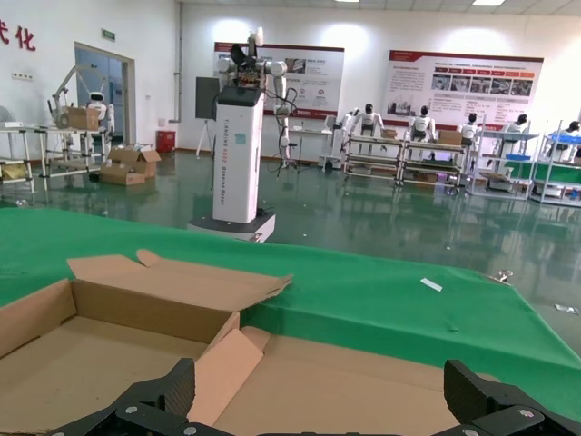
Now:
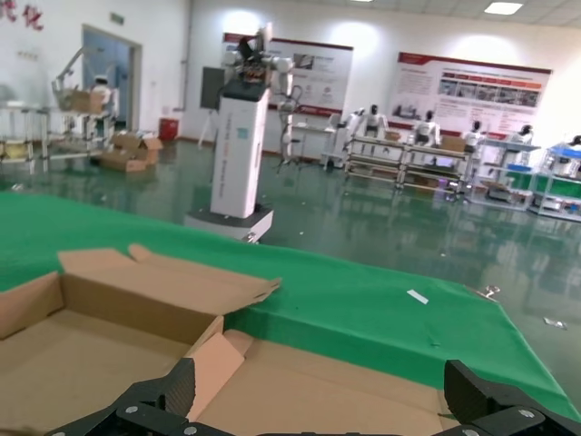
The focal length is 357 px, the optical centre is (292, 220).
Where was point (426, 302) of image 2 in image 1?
[440, 289]
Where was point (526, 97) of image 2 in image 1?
[520, 87]
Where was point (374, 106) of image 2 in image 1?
[369, 105]
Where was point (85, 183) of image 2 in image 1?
[86, 200]
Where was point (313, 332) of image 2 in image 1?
[330, 325]
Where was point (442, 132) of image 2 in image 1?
[438, 126]
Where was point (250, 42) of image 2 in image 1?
[242, 48]
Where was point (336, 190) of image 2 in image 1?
[336, 191]
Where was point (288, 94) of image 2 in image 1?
[283, 97]
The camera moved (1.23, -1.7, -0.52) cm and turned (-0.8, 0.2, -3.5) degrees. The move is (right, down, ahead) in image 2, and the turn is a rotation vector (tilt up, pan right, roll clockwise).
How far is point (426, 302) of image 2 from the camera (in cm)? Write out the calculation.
In image 1: (440, 289)
Lens distortion: small
With the camera's turn undone = (440, 289) rotated by (0.8, -0.2, 3.5) degrees = (434, 293)
Disparity in y = 293 - 302 = -9 px, too small to triangulate
Depth by eye: about 65.4 cm
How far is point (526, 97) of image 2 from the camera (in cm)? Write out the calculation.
In image 1: (520, 87)
Lens distortion: small
With the camera's turn undone = (520, 87) rotated by (0.8, -0.2, 3.5) degrees = (527, 96)
Disparity in x = 527 - 526 = 1 px, too small to triangulate
Depth by eye: about 581.7 cm
